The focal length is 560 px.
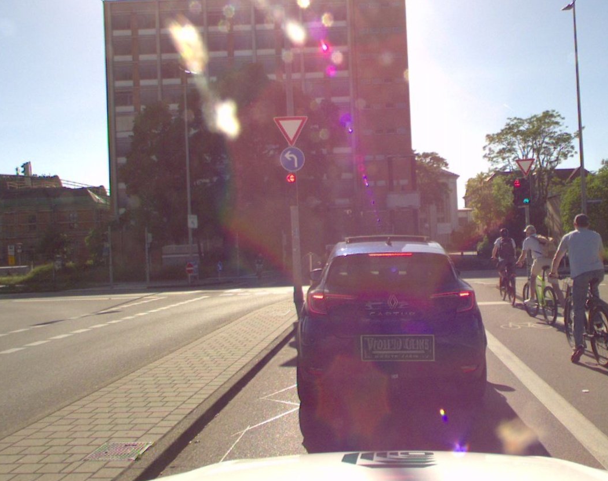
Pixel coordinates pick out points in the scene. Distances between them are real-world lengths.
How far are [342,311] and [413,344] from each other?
2.28 ft

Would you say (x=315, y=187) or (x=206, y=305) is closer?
(x=206, y=305)

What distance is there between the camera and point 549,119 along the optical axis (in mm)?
61726

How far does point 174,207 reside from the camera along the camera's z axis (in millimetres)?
54852

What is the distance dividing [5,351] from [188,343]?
3.70m

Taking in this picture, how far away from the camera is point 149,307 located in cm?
1694

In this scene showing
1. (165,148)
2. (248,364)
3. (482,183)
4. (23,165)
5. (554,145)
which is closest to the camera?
(248,364)

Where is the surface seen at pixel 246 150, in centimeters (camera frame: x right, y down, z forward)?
(-485, -802, 5210)

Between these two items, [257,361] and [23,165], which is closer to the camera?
[257,361]

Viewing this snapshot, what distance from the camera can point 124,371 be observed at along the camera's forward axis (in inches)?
265

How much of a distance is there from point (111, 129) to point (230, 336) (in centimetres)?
8094

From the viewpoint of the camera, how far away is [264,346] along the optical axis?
26.1 feet

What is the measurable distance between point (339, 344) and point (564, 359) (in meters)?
3.52

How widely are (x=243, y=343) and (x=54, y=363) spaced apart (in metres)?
2.66

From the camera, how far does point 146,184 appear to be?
53.7m

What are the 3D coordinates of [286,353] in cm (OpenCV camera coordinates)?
(-19, 155, 794)

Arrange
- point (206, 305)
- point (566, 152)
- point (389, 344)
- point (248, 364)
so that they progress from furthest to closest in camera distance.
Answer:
point (566, 152) > point (206, 305) > point (248, 364) > point (389, 344)

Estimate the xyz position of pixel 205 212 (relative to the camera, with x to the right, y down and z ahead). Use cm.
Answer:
(-813, -245, 5042)

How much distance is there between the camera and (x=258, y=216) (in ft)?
173

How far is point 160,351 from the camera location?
8.69 m

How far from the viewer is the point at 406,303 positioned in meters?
4.89

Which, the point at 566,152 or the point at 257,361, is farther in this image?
the point at 566,152

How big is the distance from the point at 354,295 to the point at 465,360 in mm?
1129
